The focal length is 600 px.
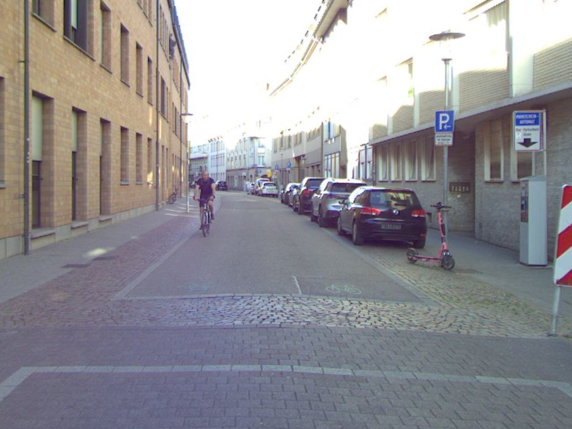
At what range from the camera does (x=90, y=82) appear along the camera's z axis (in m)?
18.0

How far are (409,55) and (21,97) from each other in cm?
1275

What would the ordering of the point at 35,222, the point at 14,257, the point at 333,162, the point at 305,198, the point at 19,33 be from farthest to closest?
the point at 333,162 → the point at 305,198 → the point at 35,222 → the point at 19,33 → the point at 14,257

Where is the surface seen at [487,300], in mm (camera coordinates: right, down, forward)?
(2597, 1066, 8343)

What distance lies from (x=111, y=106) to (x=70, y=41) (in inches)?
197

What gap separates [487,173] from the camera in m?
16.4

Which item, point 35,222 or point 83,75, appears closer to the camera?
point 35,222

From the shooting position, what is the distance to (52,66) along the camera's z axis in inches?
568

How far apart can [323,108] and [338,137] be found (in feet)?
19.8

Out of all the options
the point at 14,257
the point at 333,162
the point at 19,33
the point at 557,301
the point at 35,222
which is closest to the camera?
the point at 557,301

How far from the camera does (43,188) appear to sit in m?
14.5

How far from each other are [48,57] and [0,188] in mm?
4290

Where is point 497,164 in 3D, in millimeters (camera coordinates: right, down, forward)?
(5085, -1189, 15353)

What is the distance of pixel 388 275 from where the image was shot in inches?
393

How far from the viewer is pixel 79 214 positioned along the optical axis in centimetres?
1755

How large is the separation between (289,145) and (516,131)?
2074 inches

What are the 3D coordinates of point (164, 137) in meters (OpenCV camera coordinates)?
(-7.70, -4.66, 36.83)

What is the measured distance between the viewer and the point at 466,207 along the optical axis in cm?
1986

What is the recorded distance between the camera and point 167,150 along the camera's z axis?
40.8 metres

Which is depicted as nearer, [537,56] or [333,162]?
[537,56]

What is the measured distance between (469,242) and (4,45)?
38.3 ft

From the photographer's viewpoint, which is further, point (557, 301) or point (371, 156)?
point (371, 156)

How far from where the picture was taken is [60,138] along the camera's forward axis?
15181 millimetres
